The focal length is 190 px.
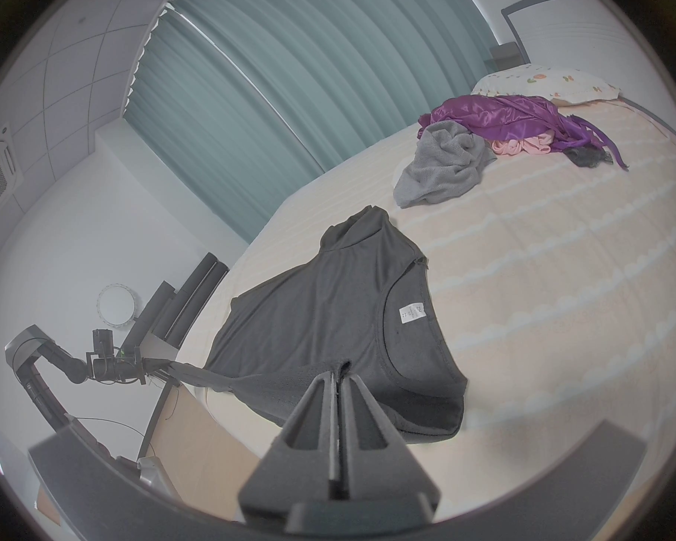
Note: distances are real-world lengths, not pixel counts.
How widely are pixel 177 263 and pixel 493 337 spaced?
2.749 m

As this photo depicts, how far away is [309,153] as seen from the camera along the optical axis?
151.2cm

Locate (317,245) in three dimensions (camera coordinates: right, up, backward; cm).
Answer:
(-5.7, 6.9, -52.7)

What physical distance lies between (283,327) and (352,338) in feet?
0.546

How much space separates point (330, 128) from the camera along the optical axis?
1319mm

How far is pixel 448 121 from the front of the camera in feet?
0.961

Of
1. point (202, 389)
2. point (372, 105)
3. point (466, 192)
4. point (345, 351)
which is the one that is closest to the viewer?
point (345, 351)

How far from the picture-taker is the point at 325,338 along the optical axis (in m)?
0.279

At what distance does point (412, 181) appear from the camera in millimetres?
360

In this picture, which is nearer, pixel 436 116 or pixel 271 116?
pixel 436 116

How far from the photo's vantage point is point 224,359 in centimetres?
40.2

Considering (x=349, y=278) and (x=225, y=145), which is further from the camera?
(x=225, y=145)

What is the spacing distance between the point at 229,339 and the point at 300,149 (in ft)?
5.305

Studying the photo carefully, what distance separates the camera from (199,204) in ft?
6.964

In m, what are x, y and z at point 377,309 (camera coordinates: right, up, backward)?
(0.055, -0.053, -0.260)

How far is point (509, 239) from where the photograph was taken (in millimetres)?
200

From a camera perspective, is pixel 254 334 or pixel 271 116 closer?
pixel 254 334

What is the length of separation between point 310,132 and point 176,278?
7.123 feet

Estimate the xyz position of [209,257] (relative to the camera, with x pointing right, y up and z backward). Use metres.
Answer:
(-1.637, 0.176, -2.165)

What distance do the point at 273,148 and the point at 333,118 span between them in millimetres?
619

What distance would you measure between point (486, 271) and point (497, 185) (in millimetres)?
199

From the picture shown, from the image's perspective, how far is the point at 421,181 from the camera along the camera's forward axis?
34.3 cm

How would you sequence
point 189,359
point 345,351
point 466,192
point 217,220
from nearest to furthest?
point 345,351 < point 466,192 < point 189,359 < point 217,220
